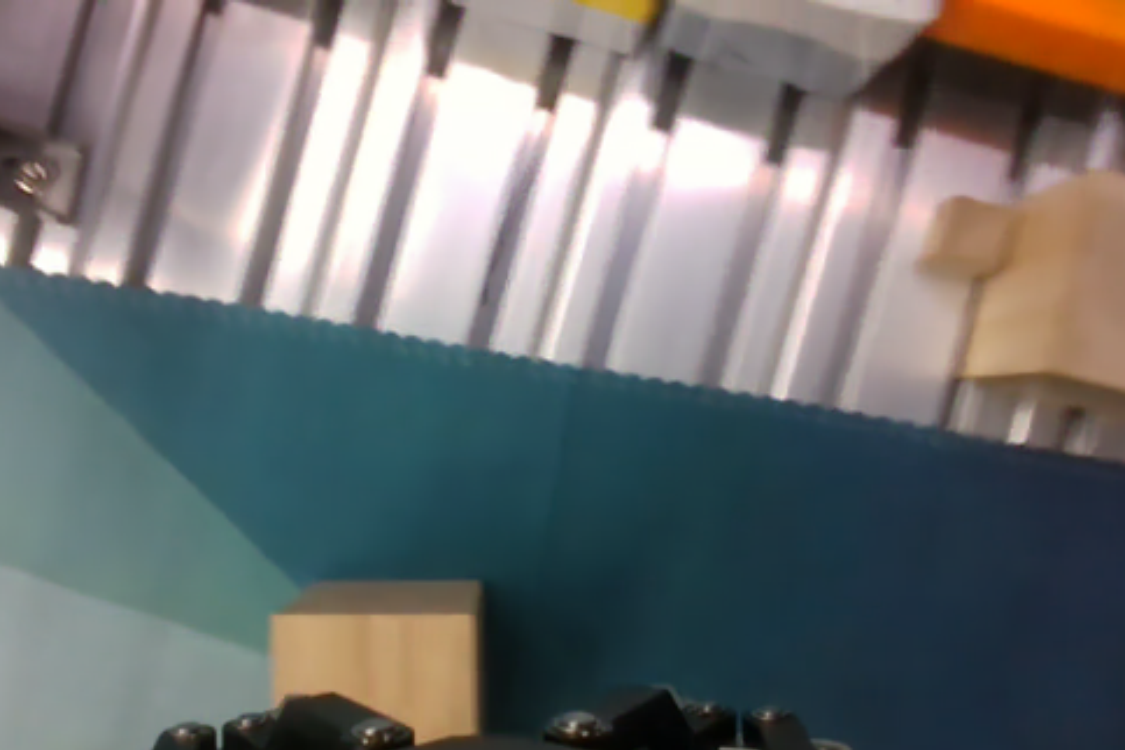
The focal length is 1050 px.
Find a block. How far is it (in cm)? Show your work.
Pixel: (373, 639)
Edge pixels: (273, 661), (480, 661)
Size in the image = 480 - 273 = 207 px
Physical size ≈ 5.9 cm
Distance = focal length · physical size / size in the image = 1050 · 5.9 / 207 = 29.9 cm
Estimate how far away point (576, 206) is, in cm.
36.0
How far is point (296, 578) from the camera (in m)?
0.359
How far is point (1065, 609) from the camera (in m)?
0.354
